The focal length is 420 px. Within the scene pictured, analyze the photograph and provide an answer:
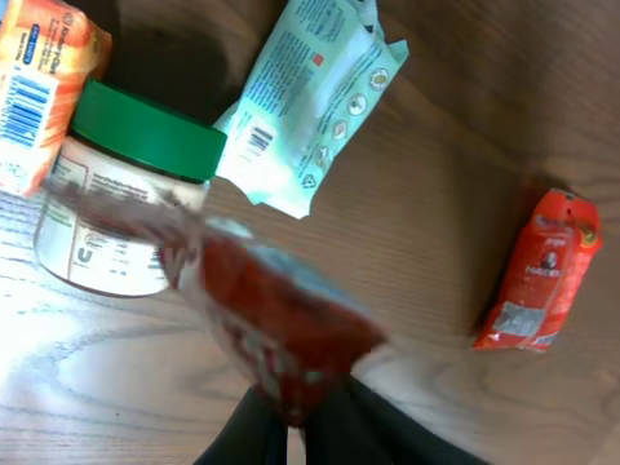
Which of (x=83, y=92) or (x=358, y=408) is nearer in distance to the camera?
(x=358, y=408)

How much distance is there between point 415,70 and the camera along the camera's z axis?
0.28 metres

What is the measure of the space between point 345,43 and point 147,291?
0.537 ft

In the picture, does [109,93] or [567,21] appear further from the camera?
[567,21]

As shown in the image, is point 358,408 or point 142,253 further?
point 142,253

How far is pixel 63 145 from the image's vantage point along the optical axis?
168 mm

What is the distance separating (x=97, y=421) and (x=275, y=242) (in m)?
0.17

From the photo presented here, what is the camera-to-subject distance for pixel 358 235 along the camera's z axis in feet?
1.02

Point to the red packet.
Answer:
[277,304]

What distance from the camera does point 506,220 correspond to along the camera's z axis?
1.242 ft

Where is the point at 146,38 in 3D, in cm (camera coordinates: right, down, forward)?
(-8.2, -9.7, 20.5)

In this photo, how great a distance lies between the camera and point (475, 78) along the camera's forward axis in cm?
30.5

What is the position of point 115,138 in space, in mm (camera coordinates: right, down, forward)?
(-77, -37, 162)

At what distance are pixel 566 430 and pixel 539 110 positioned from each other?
499mm

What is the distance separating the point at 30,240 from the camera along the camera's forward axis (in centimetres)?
21.6

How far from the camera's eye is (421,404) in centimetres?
43.0

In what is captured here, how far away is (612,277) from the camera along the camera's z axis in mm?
500

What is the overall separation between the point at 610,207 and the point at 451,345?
0.725 feet
